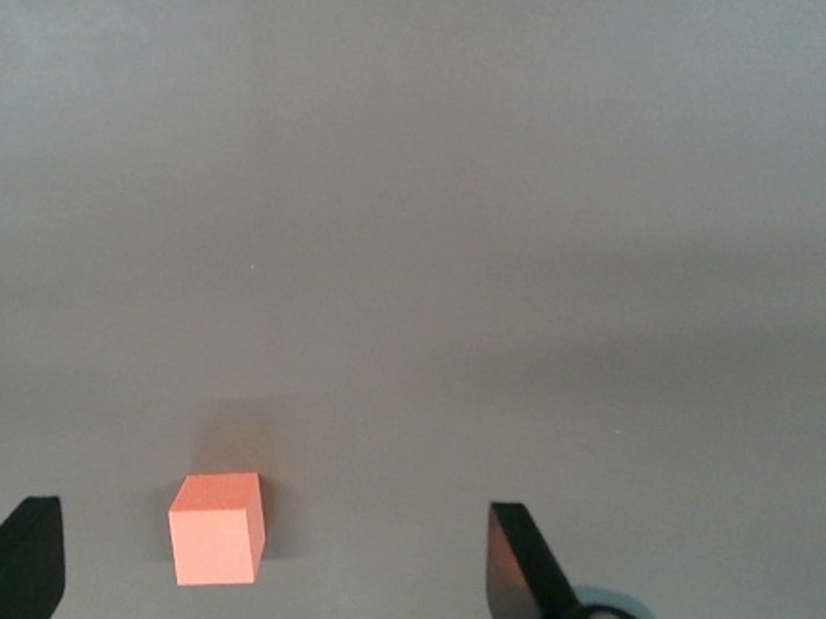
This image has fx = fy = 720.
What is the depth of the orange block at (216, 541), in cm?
54.3
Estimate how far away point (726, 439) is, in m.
0.575
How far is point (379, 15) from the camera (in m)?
0.524
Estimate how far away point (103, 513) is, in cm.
61.4
